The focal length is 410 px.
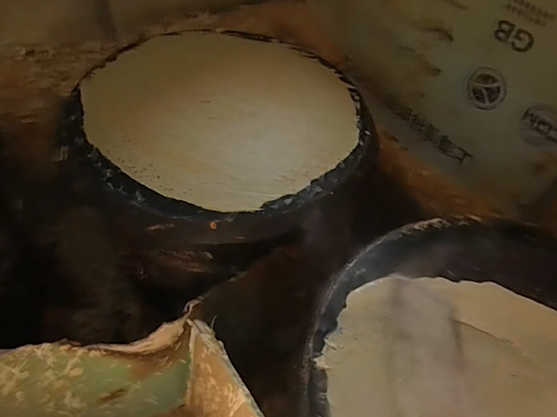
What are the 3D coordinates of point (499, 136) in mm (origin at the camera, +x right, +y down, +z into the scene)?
(464, -153, 895)

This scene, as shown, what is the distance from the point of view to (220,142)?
2.531 ft

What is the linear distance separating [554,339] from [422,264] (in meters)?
0.193

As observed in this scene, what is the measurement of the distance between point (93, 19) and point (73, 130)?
1.663ft

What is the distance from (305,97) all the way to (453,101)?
1.147 feet

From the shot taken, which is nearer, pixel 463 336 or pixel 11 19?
pixel 463 336

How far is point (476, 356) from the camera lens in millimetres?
545

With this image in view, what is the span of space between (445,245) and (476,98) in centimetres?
40.5

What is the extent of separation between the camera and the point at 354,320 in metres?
0.583

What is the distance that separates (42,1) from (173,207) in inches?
31.13

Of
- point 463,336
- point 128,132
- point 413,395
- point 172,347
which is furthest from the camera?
point 172,347

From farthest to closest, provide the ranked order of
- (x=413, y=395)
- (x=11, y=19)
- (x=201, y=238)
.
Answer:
1. (x=11, y=19)
2. (x=201, y=238)
3. (x=413, y=395)

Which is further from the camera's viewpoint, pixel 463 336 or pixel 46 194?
pixel 46 194

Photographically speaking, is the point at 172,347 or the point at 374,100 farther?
the point at 374,100

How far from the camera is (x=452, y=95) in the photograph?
3.131 feet

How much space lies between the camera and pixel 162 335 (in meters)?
0.842

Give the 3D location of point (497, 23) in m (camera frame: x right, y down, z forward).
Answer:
(0.417, -0.354, 0.809)

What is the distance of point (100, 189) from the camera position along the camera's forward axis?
0.692m

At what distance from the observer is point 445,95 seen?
969mm

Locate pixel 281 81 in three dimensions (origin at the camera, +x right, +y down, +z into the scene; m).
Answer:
(0.006, -0.278, 0.901)

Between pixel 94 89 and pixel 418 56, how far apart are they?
0.727 meters

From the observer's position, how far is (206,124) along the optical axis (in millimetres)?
795

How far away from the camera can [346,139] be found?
2.636 feet
